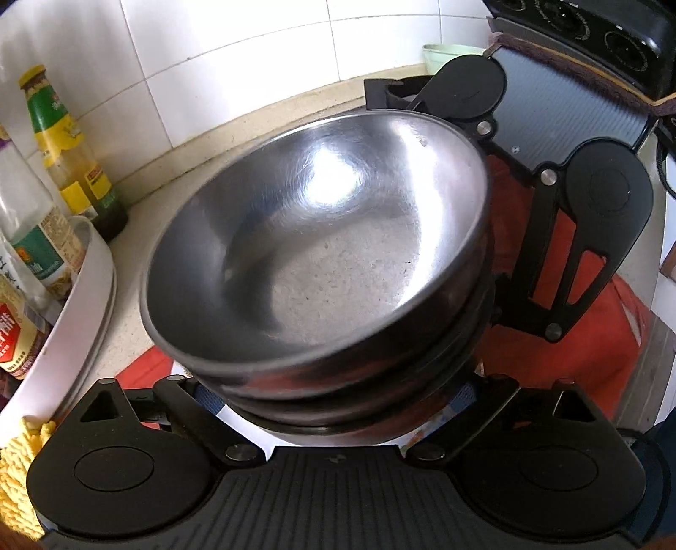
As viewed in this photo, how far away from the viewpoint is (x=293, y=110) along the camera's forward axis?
0.482 m

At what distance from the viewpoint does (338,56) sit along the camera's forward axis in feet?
1.557

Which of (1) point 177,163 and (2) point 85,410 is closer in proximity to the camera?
(2) point 85,410

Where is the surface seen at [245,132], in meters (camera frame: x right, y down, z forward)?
(-0.148, -0.248, 0.454)

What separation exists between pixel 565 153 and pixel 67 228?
1.166 feet

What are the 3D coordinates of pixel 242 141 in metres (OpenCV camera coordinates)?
(-0.153, -0.235, 0.459)

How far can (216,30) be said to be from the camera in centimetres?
33.0

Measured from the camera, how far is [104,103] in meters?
0.296

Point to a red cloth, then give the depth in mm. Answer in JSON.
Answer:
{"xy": [562, 351], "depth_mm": 174}

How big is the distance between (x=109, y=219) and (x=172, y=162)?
0.135 m

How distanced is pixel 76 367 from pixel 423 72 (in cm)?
79.5

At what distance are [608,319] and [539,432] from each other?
0.678ft

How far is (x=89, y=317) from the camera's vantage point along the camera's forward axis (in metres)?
0.215

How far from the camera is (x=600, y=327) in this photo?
0.585 ft

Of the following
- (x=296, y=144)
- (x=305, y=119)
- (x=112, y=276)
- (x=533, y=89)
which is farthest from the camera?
(x=305, y=119)

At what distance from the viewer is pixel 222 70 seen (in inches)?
14.96

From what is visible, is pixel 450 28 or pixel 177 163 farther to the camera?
pixel 450 28

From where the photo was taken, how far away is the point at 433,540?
36 millimetres
